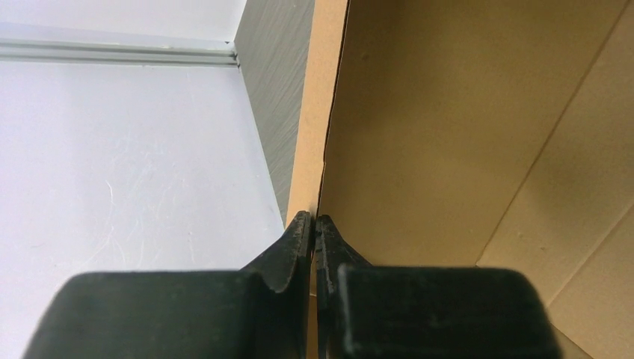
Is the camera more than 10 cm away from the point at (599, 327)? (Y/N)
Y
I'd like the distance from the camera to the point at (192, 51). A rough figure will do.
77 cm
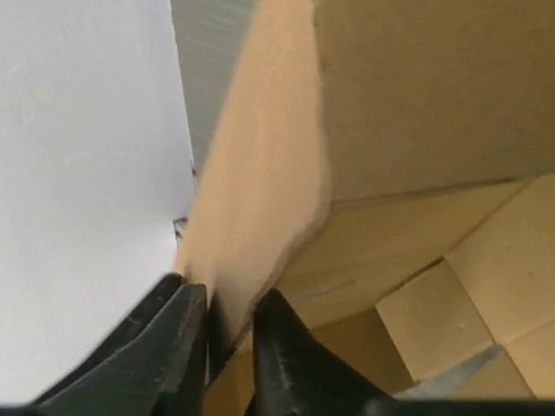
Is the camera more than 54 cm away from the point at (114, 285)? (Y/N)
Y
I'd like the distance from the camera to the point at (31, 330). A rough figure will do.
77 cm
